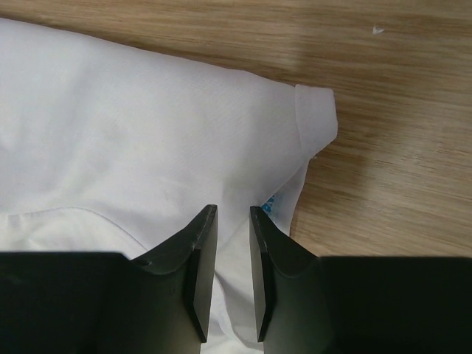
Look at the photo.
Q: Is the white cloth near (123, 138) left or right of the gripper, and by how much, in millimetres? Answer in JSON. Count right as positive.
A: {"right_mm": -62}
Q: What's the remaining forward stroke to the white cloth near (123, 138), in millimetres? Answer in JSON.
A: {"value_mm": 39}
